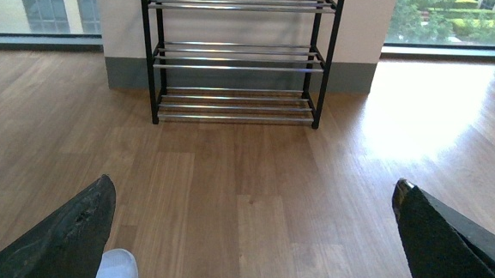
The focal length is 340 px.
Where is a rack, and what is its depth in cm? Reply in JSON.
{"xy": [172, 102], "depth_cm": 114.6}
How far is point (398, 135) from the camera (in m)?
0.992
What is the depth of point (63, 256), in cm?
7.3
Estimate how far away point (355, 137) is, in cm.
97.8
